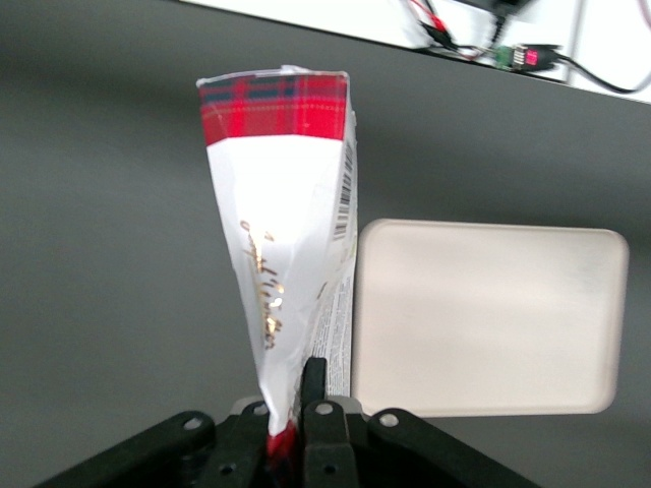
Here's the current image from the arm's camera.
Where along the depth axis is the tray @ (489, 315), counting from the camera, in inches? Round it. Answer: 21
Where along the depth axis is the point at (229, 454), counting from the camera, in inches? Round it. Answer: 4
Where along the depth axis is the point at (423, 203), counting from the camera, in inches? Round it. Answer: 21
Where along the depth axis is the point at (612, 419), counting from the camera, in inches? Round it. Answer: 23
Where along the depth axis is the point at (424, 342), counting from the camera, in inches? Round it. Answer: 21
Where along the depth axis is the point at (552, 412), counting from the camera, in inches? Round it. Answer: 22
